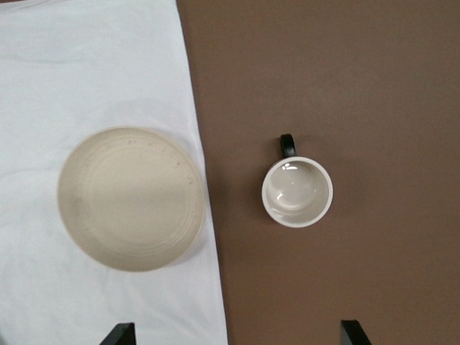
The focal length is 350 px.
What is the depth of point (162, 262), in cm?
55.8
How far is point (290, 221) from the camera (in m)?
0.523
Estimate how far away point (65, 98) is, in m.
0.524
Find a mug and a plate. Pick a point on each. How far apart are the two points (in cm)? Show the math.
Mug: pixel (298, 186), depth ≈ 54.6 cm
Plate: pixel (132, 199), depth ≈ 54.6 cm
Difference across the image ≈ 26.2 cm
Depth difference = 54.6 - 54.6 = 0.0 cm
Total distance = √(difference across the image² + depth difference²) = √(26.2² + 0.0²) = 26.2 cm
